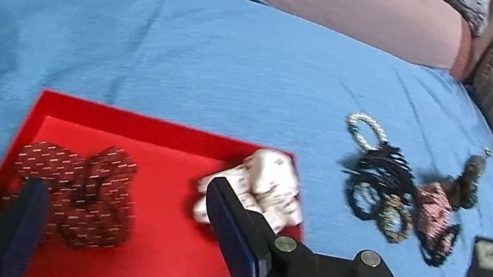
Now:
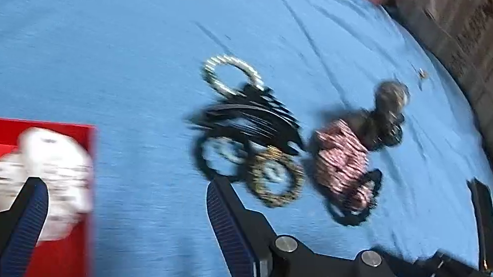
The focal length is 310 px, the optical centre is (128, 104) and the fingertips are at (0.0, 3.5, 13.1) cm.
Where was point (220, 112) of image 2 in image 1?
[366, 161]
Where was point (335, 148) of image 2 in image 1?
[434, 203]
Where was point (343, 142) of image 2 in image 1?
[438, 199]
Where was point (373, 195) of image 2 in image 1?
[450, 244]
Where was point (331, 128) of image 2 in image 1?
[430, 187]
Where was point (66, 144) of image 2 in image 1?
[287, 166]
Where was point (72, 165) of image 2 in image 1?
[292, 186]
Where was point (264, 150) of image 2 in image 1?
[390, 197]
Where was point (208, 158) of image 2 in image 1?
[356, 197]
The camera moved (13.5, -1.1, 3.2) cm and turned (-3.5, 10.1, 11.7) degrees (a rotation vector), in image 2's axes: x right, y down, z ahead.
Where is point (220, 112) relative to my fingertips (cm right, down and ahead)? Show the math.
In image 1: (366, 161)
Lens distortion: too large to triangulate
Depth ≈ 27.2 cm
Right of the camera ≈ 8.3 cm
Down from the camera ≈ 0.7 cm
Offset = (right, down, depth) − fingertips = (8.3, 0.7, 27.2) − (0.0, 3.5, 13.1) = (8.3, -2.8, 14.1) cm
Would the fingertips close on that exact spot? no
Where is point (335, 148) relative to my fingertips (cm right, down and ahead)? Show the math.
In image 1: (434, 203)
Lens distortion: too large to triangulate
Depth ≈ 24.4 cm
Right of the camera ≈ 19.7 cm
Down from the camera ≈ 4.2 cm
Offset = (right, down, depth) − fingertips = (19.7, 4.2, 24.4) − (0.0, 3.5, 13.1) = (19.7, 0.7, 11.3) cm
Would the fingertips close on that exact spot? no
